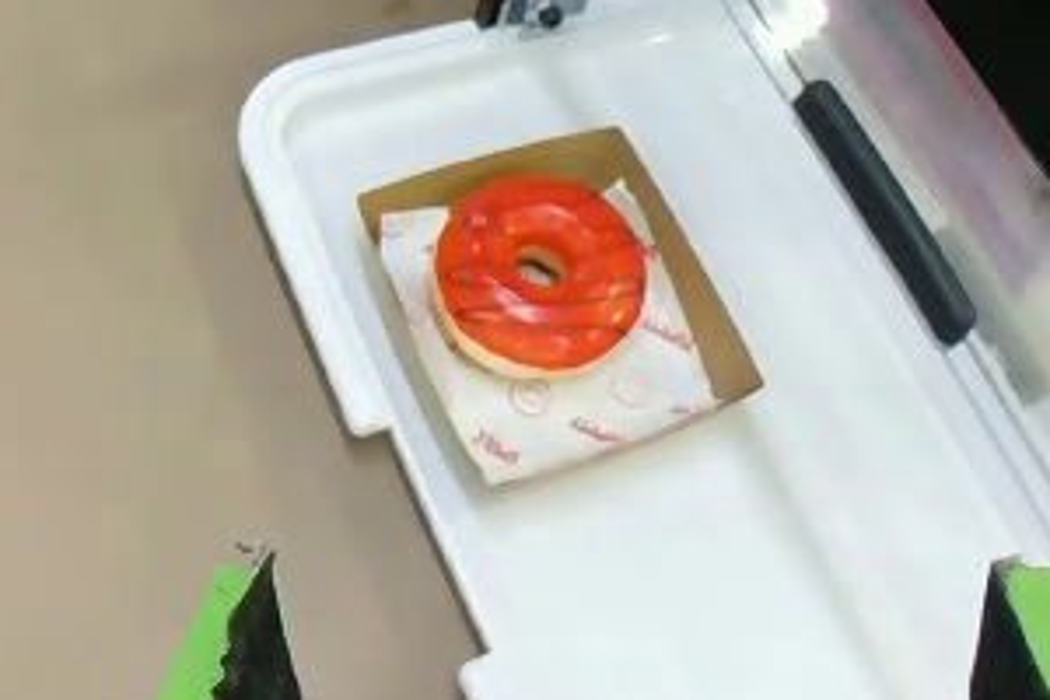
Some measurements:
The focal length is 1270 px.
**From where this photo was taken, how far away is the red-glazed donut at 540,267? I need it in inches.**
~20.9in

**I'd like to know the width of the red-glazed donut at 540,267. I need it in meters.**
~0.088m

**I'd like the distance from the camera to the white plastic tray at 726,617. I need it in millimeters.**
~495mm

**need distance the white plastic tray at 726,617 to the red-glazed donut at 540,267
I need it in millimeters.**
~164mm

